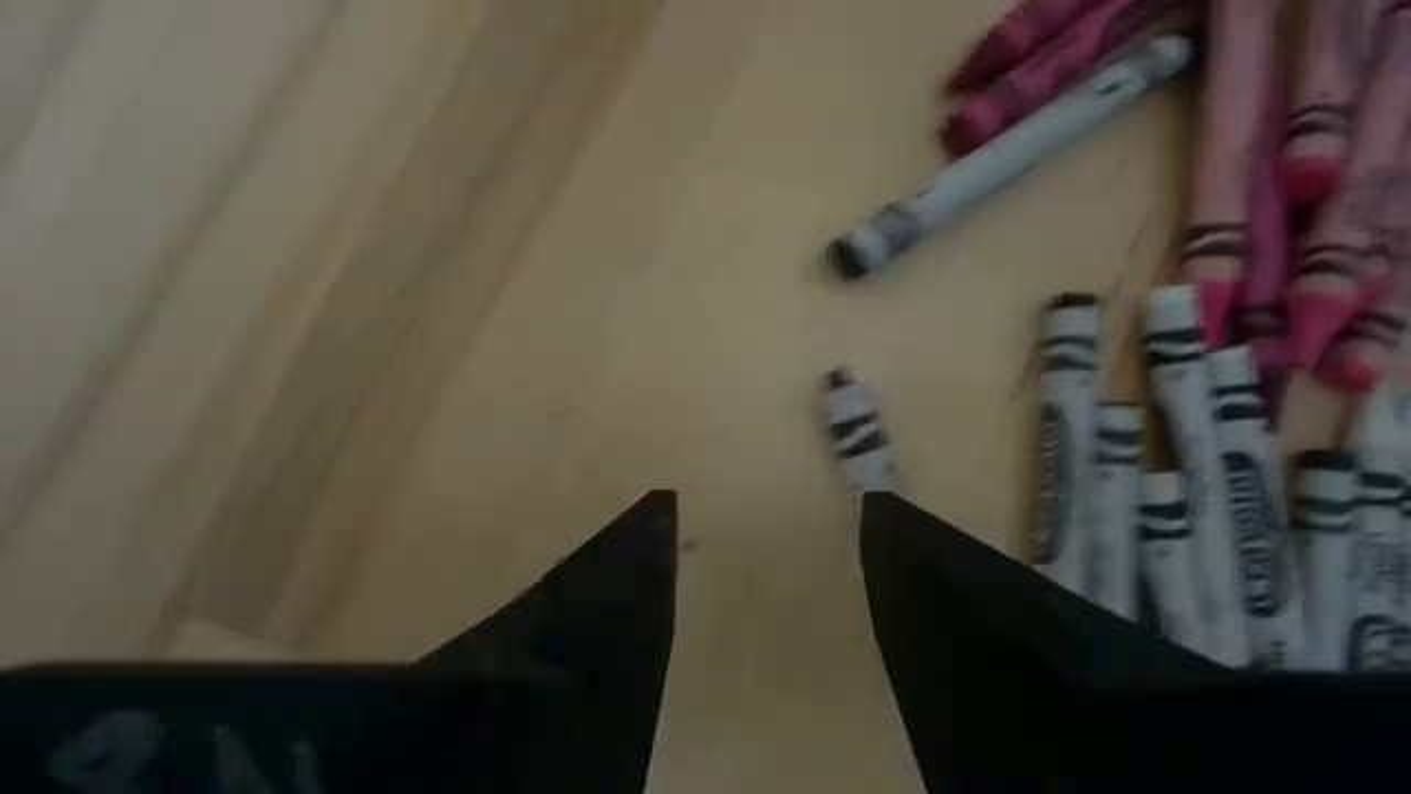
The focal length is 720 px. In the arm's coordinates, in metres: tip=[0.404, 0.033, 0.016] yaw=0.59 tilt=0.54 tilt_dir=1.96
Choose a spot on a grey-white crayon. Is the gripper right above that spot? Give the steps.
Grey-white crayon: at (977, 175)
Where the gripper would land: (757, 528)
Error right in the picture: about 0.040 m
Error up in the picture: about 0.063 m
Picture right, in the arm's axes = (cos(yaw), sin(yaw)) = (cos(0.59), sin(0.59)) = (0.831, 0.556)
Picture up, in the arm's axes = (-sin(yaw), cos(yaw)) = (-0.556, 0.831)
Move = error right * picture right + error up * picture up = 0.040 * (0.831, 0.556) + 0.063 * (-0.556, 0.831) = (-0.002, 0.075) m
Target = tip + move = (0.404, 0.033) + (-0.002, 0.075) = (0.402, 0.108) m
Distance to move = sqrt((-0.002)^2 + 0.075^2) = 0.075 m
Lined up (within 0.02 m)? 0.075 >= 0.02, so no
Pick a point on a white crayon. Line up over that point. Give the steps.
White crayon: at (1271, 592)
Where the gripper would land: (757, 528)
Error right in the picture: about 0.091 m
Error up in the picture: about -0.012 m
Picture right, in the arm's axes = (cos(yaw), sin(yaw)) = (cos(0.59), sin(0.59)) = (0.831, 0.556)
Picture up, in the arm's axes = (-sin(yaw), cos(yaw)) = (-0.556, 0.831)
Move = error right * picture right + error up * picture up = 0.091 * (0.831, 0.556) + (-0.012) * (-0.556, 0.831) = (0.082, 0.041) m
Target = tip + move = (0.404, 0.033) + (0.082, 0.041) = (0.486, 0.074) m
Distance to move = sqrt(0.082^2 + 0.041^2) = 0.092 m
Lined up before the move (within 0.02 m)? 0.092 >= 0.02, so no
